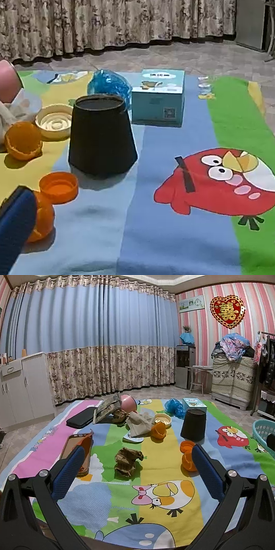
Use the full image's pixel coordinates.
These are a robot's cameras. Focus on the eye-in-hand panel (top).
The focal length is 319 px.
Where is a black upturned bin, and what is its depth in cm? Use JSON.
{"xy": [102, 136], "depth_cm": 31.6}
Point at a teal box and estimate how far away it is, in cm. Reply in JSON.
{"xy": [157, 90], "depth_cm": 43.9}
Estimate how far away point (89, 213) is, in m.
0.270
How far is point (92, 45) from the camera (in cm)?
264.2
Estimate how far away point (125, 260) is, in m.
0.217
